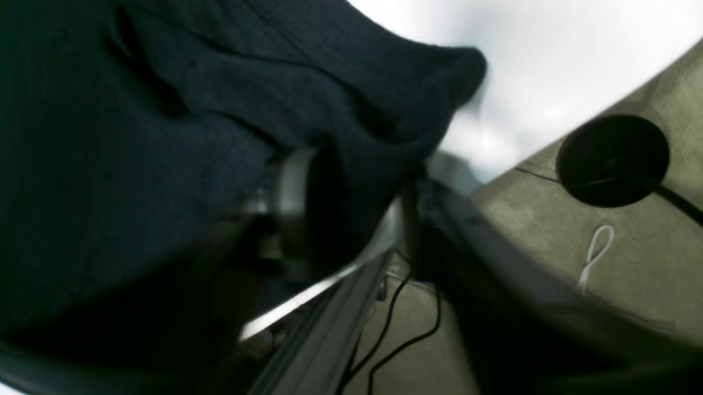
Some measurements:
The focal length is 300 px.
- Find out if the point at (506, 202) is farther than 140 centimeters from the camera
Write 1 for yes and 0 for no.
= 0
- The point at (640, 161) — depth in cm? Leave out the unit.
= 66.2
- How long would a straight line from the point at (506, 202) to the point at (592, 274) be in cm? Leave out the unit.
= 29.6
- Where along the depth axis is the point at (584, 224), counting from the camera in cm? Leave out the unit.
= 75.6
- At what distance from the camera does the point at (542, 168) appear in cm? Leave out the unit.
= 74.4
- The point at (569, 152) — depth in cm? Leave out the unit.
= 70.3
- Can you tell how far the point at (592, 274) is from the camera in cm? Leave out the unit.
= 78.8
